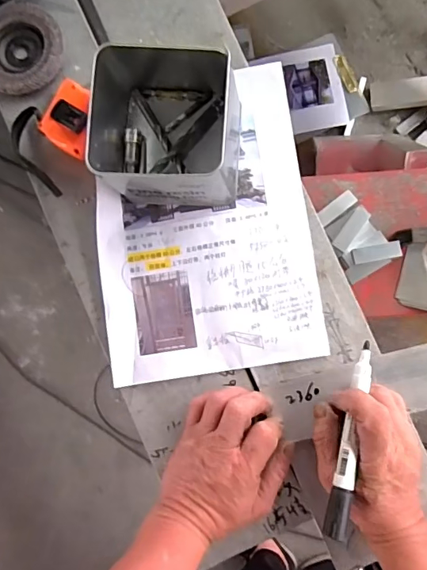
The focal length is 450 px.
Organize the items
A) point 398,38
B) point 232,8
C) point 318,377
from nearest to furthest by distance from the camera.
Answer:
point 318,377, point 232,8, point 398,38

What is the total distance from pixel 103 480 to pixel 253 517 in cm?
83.0

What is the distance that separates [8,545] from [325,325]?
43.08 inches

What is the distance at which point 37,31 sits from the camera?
48.5 cm

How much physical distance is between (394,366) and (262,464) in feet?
0.499

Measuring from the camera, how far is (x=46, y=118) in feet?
1.502

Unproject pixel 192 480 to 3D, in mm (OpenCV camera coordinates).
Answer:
(-18, 170, 398)

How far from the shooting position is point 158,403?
45.0 centimetres

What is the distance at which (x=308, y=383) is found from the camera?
0.425m

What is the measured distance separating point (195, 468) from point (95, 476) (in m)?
0.825

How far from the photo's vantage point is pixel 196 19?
468 mm

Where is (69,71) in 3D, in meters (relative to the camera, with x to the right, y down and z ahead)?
(-0.148, -0.221, 0.485)

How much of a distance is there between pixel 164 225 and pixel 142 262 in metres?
0.043

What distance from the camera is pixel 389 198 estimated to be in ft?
2.451

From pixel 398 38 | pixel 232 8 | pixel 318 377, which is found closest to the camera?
pixel 318 377

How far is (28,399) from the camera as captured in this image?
1.162 m

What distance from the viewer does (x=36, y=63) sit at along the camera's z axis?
485 millimetres

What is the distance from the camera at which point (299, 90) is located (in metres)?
1.102

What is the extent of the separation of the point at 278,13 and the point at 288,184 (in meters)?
0.930

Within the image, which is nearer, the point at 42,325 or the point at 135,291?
the point at 135,291

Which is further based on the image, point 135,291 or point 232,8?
point 232,8

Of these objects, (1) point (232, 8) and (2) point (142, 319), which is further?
(1) point (232, 8)

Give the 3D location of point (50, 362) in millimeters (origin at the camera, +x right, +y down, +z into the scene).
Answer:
(-399, 193, 1162)
